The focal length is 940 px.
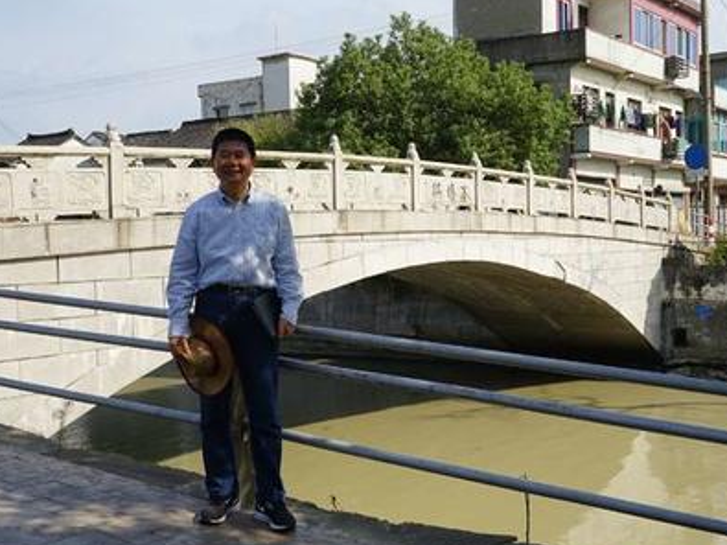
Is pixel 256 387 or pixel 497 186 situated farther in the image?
pixel 497 186

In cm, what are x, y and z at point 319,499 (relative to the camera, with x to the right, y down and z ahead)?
(-51, 266, 1099)

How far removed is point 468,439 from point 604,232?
5.94 meters

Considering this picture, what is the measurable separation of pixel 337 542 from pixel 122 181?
6.31 metres

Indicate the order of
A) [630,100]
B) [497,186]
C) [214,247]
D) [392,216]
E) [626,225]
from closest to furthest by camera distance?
1. [214,247]
2. [392,216]
3. [497,186]
4. [626,225]
5. [630,100]

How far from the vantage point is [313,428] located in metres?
15.2

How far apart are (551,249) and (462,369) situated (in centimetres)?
531

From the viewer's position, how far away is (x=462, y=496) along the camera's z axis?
10992mm

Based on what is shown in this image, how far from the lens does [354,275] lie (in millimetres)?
12056

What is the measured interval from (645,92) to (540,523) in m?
19.1

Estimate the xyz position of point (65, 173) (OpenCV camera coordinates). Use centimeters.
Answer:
(-259, -86, 837)

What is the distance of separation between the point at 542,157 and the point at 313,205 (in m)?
9.82

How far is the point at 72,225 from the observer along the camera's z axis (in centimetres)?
831

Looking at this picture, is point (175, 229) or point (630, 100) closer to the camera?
point (175, 229)

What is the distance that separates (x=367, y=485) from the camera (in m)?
11.6

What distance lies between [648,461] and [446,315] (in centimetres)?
1000

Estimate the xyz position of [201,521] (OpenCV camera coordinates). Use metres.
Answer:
(-0.57, 0.89, 3.37)

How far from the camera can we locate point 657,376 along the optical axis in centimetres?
284

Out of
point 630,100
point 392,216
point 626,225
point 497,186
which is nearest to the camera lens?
point 392,216

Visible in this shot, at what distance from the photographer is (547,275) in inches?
654

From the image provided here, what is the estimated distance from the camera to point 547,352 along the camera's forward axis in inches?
890

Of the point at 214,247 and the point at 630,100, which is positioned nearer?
the point at 214,247

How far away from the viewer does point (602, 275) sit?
59.2 ft
